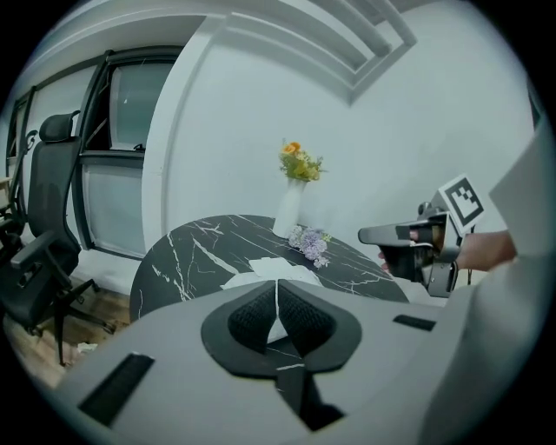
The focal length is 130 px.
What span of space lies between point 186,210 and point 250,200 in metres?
0.35

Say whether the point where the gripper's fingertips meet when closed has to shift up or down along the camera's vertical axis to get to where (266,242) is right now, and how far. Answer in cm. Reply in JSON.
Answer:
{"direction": "down", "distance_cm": 2.9}

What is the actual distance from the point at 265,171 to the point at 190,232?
474mm

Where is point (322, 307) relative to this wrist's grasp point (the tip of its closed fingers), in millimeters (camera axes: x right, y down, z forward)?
(17, -5, -48)

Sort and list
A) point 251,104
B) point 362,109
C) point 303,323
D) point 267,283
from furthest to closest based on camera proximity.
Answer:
point 362,109, point 251,104, point 267,283, point 303,323

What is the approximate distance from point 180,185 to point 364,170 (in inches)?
38.06

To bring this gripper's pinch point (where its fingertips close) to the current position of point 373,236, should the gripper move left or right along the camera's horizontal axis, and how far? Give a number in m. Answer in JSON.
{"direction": "right", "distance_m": 0.135}

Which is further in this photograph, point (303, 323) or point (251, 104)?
point (251, 104)

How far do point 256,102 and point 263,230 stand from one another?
2.093ft

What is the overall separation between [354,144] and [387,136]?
0.22m

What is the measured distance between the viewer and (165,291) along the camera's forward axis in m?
0.17

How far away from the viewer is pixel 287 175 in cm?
47.6

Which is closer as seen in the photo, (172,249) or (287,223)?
(172,249)

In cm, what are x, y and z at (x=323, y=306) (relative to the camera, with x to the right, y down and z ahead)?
(2.6, 4.8, 6.3)

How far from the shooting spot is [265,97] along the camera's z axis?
0.53 meters

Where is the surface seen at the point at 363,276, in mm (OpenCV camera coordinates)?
(295, 195, 378)

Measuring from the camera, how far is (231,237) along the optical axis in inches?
16.83

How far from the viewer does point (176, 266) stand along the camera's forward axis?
0.773ft

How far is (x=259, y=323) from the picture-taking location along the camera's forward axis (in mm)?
76

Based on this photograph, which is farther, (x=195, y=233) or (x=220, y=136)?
(x=220, y=136)

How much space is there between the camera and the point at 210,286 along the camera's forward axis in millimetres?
223

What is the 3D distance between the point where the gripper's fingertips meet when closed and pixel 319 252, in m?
0.32

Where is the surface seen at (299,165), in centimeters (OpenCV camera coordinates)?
(8.0, -19.3, 44.2)

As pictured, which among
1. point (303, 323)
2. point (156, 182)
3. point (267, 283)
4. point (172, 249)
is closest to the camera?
point (303, 323)

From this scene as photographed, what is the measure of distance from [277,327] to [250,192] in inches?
24.82

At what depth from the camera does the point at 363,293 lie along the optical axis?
0.976 ft

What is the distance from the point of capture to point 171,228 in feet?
1.95
